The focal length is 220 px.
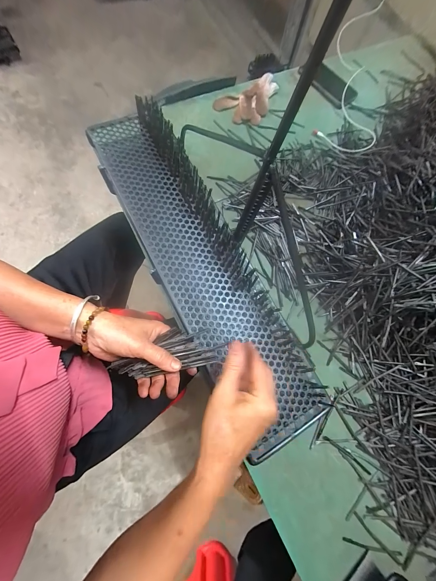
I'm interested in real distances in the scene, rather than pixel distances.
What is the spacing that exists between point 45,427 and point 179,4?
76.36 inches

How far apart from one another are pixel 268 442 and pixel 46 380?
282 mm

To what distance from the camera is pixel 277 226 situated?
1.580 feet

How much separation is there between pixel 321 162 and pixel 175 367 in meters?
0.566

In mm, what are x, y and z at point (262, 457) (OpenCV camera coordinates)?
(59, 221, 296)

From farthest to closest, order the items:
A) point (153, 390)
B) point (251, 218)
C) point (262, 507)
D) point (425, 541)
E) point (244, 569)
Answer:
point (262, 507), point (244, 569), point (425, 541), point (251, 218), point (153, 390)

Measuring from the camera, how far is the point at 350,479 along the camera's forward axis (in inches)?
14.67

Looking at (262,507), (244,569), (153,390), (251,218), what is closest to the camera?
(153,390)

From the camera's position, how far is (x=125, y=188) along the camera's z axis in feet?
1.251

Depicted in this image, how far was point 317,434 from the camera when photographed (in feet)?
1.256

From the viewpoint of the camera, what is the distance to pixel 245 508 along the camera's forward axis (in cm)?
86.1

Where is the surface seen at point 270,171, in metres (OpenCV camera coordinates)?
(0.056, -0.126, 0.236)

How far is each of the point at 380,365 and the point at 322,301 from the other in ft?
0.517

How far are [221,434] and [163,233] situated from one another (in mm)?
290

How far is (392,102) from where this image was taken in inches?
23.54

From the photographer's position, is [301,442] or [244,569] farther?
[244,569]

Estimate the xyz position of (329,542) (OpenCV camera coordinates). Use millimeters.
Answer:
(174, 393, 348)

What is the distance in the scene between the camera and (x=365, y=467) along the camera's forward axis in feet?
1.240

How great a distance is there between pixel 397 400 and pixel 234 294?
1.154ft

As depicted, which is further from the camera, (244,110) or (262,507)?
(262,507)

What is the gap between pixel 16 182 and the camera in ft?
3.831

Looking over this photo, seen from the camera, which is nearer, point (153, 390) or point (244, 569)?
point (153, 390)

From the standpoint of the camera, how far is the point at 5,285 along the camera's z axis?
0.262 meters
